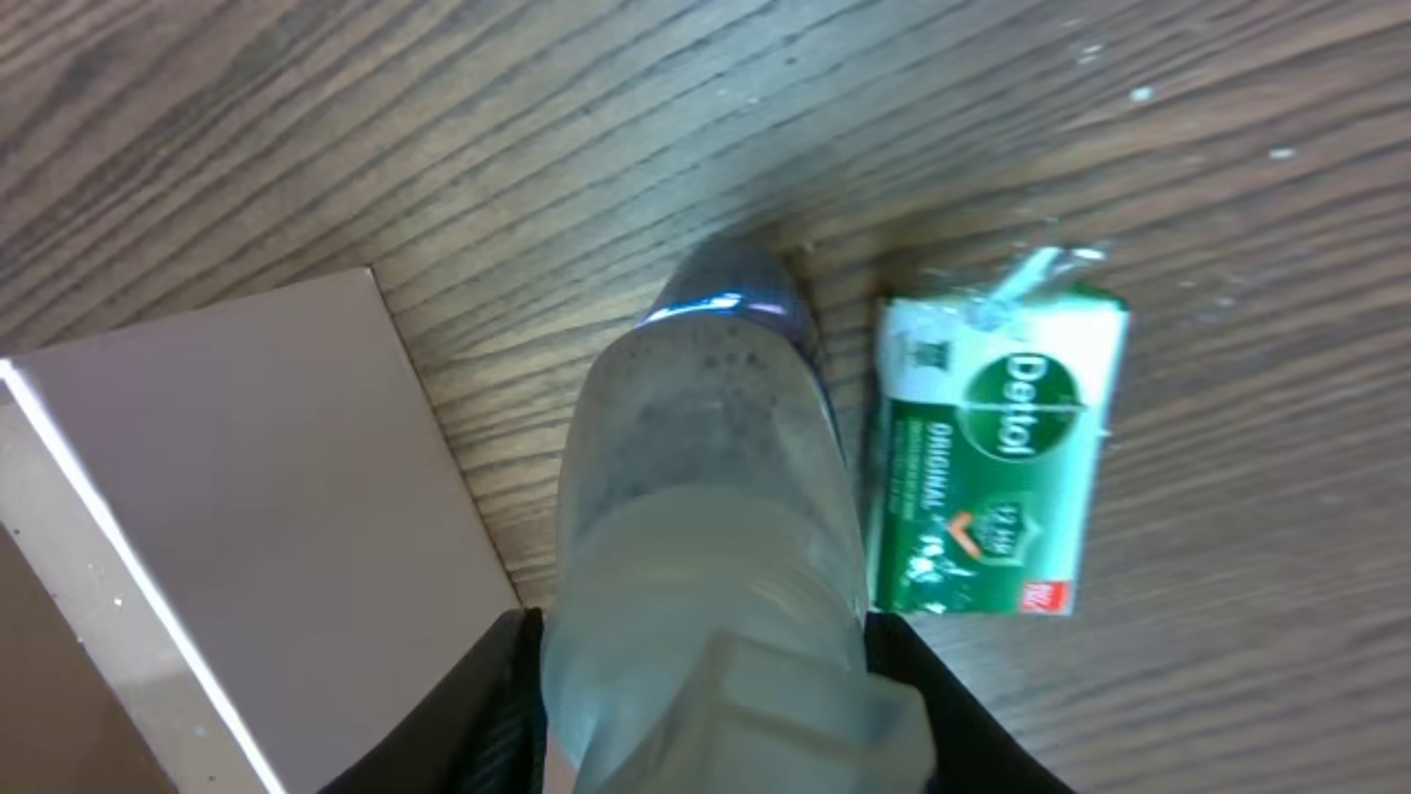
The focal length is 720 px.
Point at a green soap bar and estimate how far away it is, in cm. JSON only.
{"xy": [997, 395], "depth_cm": 17.2}
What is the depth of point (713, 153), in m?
0.190
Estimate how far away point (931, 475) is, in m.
0.180
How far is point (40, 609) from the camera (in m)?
0.267
